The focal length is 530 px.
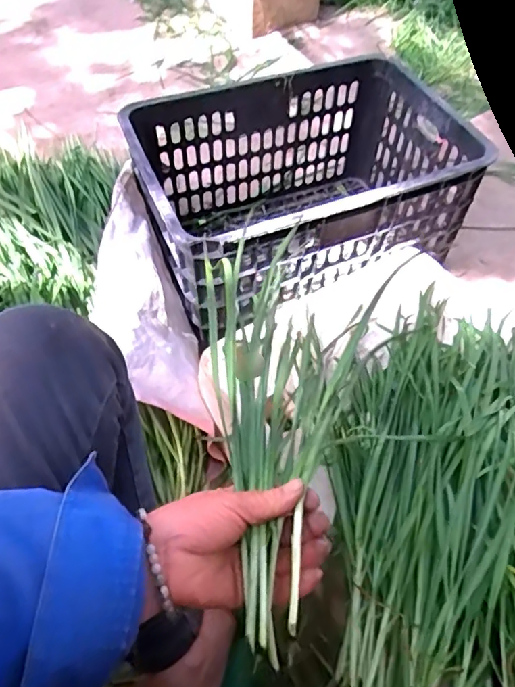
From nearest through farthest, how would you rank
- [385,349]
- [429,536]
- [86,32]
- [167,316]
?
[429,536], [385,349], [167,316], [86,32]

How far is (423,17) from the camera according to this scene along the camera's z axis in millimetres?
1443

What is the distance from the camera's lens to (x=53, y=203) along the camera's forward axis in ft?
2.67

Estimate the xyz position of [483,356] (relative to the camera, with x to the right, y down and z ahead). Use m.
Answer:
(0.261, 0.014, 0.612)

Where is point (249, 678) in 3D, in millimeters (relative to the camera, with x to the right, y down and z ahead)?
(-9, 358, 567)

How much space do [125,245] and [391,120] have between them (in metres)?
0.54

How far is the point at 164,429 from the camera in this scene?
695 mm

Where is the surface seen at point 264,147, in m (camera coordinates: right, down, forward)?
(0.013, -0.354, 0.961)

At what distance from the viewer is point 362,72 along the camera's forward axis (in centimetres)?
91.8

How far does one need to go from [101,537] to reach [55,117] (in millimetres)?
1153

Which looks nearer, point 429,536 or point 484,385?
point 429,536

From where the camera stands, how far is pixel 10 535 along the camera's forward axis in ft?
1.00

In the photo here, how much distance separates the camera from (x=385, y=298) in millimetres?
690

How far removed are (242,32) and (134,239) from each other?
0.98 metres

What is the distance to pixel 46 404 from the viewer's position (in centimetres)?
38.7

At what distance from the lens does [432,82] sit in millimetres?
1333

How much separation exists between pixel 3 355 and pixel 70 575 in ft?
0.58

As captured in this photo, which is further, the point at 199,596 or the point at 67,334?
the point at 67,334

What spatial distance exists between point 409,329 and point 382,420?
14.7 cm

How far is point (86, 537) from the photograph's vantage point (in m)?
0.31

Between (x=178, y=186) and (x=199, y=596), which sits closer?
(x=199, y=596)

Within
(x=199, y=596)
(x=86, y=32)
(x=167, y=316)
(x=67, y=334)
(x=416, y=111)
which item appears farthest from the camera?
(x=86, y=32)

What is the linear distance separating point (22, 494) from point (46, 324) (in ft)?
0.45
